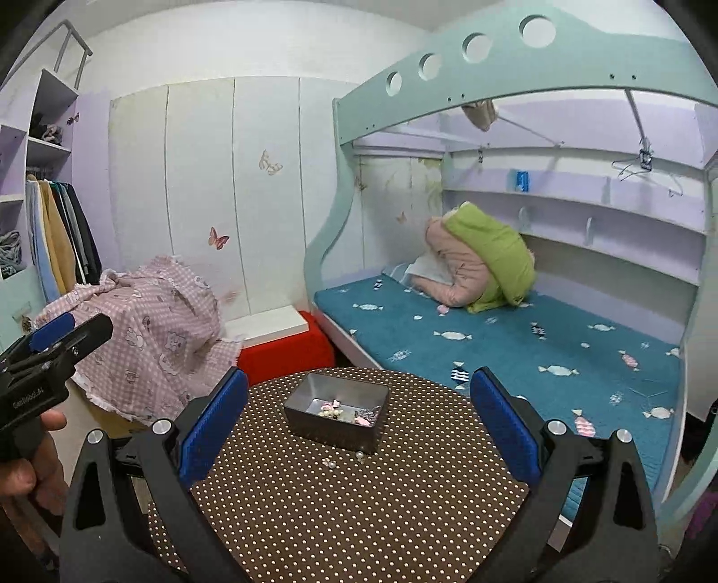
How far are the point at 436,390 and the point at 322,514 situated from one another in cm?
30.9

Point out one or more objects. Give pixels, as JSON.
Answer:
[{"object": "tin", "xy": [336, 415]}]

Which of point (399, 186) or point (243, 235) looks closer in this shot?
point (243, 235)

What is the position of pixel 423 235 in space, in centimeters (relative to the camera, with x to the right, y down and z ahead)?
(49.4, -43.9, 205.9)

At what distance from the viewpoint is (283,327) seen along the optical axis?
1.446m

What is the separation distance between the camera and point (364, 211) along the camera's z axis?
1.781 meters

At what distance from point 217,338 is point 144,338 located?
0.601m

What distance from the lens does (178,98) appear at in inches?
39.85

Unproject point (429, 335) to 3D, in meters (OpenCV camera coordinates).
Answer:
(0.317, 0.193, 1.215)

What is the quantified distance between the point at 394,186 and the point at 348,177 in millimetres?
365

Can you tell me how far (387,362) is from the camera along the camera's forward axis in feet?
3.489

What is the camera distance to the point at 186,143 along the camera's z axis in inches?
45.01

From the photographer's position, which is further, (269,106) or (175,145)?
(269,106)

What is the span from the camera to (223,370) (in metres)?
1.211

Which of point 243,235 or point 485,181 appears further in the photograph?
point 485,181

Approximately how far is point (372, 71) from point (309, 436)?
2087 millimetres

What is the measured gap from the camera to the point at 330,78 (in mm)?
1387

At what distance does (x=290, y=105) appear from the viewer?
1342 mm
